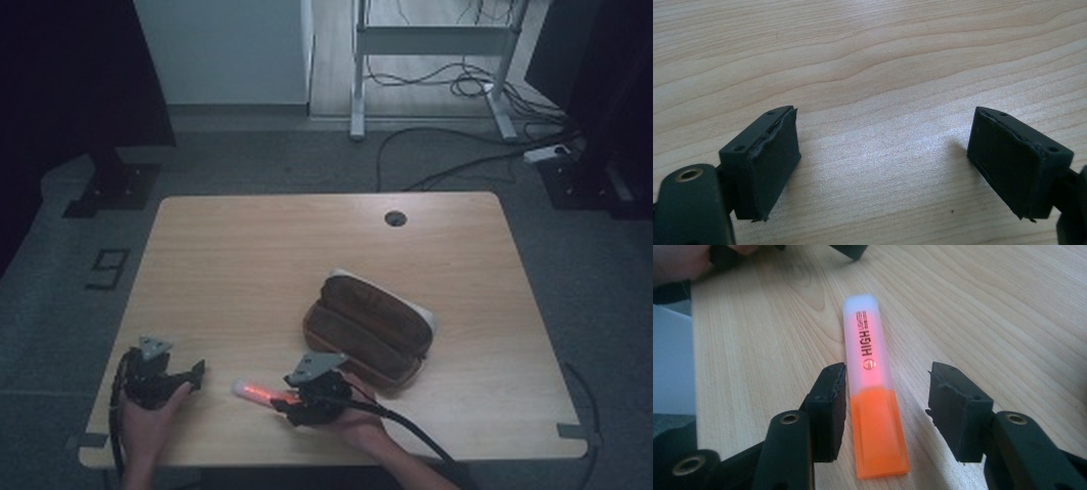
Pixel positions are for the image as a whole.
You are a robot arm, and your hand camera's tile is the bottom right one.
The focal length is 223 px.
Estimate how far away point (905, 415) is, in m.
0.121
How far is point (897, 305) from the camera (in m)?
0.170
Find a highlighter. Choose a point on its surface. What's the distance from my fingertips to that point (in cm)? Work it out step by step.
Where the fingertips would meet: at (886, 384), depth ≈ 11.2 cm
Highlighter: at (870, 398), depth ≈ 11.3 cm
Ahead = object depth − fingertip depth = 11.3 − 11.2 = 0.1 cm
Right of the fingertips ≈ -0.8 cm
Down from the fingertips ≈ 0.7 cm
Distance = √(ahead² + right² + down²) = √(0.1² + (-0.8)² + 0.7²) = 1.1 cm
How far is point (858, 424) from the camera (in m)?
0.108
